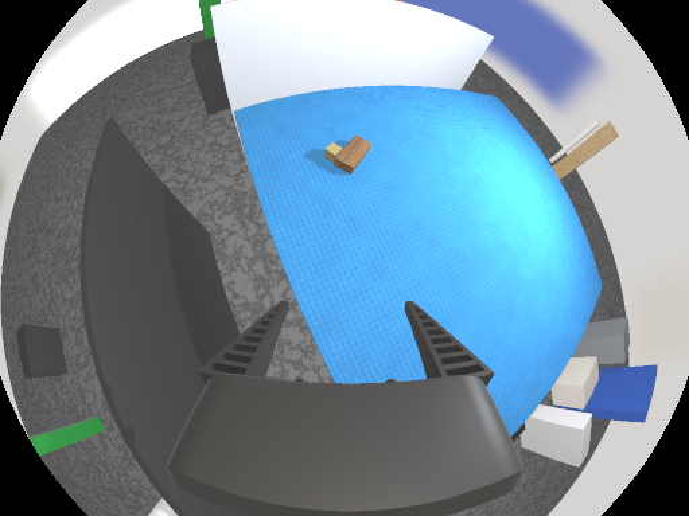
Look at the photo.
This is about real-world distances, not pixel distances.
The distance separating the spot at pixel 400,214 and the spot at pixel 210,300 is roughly 731 millimetres.
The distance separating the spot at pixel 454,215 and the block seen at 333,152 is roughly 320 millimetres.
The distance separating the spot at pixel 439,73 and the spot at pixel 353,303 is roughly 1245 millimetres.
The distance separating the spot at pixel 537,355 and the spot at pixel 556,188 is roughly 759 millimetres.
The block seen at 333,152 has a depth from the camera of 457 millimetres.
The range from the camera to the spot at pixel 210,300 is 746 millimetres.
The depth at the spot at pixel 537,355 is 435 millimetres.
